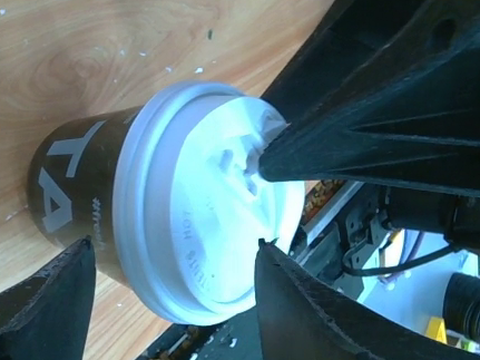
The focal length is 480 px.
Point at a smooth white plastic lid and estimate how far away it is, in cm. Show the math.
Location: (198, 207)
Endpoints: (155, 313), (248, 97)
Size in the image = sqrt((248 - 155)**2 + (313 - 97)**2) = 235 px
Physical size ~ 7.9 cm
Distance = focal length * physical size / size in the image = 480 * 7.9 / 235 = 16.1 cm
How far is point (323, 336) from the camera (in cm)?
8.1
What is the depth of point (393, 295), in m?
0.573
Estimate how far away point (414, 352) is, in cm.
6.9
